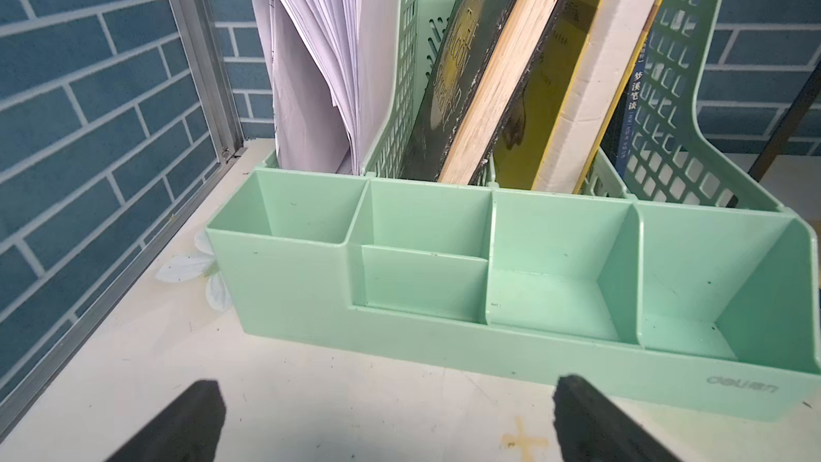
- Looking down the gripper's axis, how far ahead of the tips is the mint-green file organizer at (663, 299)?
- 0.116 meters
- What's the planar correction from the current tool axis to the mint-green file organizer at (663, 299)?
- Right: 0.187 meters / down: 0.084 meters
